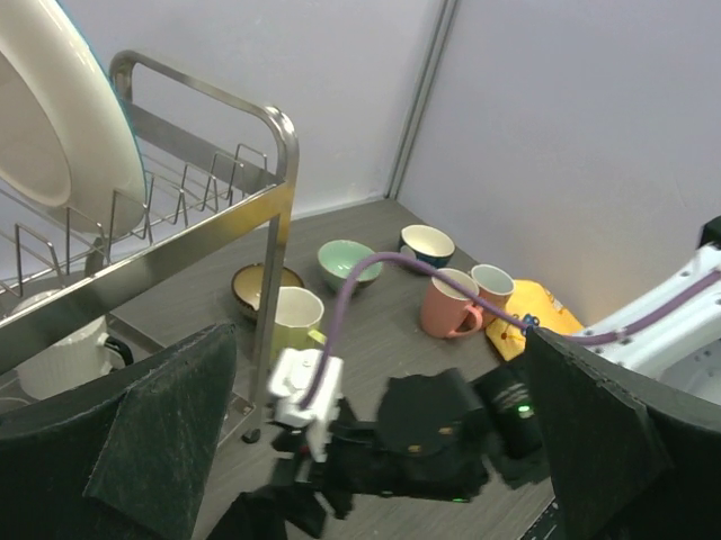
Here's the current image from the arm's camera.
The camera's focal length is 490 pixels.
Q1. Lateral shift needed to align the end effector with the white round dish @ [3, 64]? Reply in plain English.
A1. To line the gripper up with the white round dish @ [3, 64], it needs to move 21.1 cm to the left.

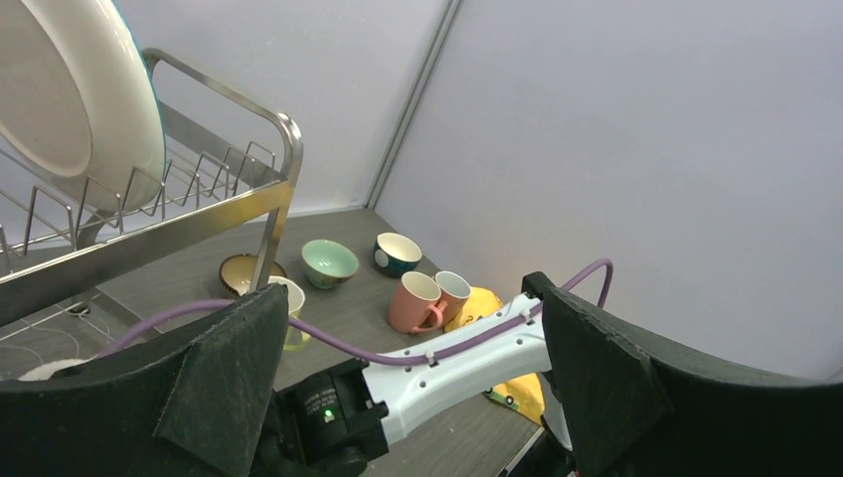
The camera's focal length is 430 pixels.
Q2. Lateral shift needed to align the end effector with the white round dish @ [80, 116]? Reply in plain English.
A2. To line the gripper up with the white round dish @ [80, 116], it needs to move 21.3 cm to the left.

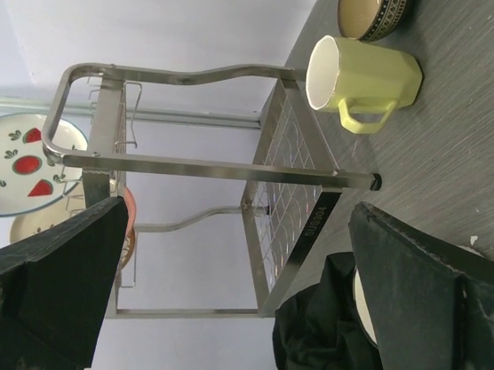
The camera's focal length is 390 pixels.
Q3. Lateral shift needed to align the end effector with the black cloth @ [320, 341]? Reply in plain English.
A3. To line the gripper up with the black cloth @ [320, 341], it needs to move 10.7 cm to the right.

